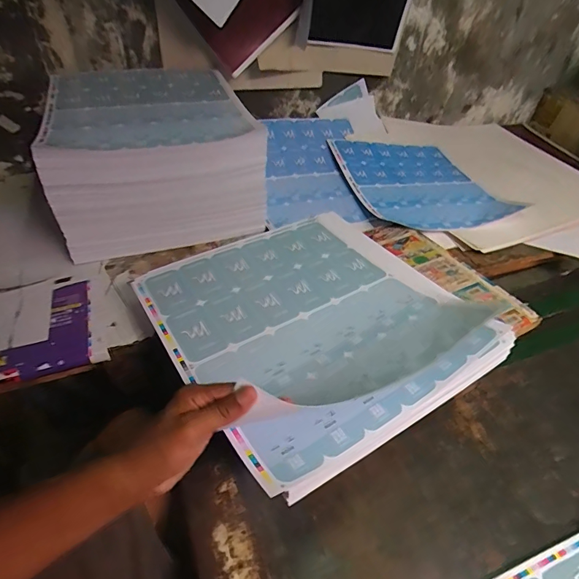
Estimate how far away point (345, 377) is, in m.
0.510
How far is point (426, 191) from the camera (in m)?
0.957
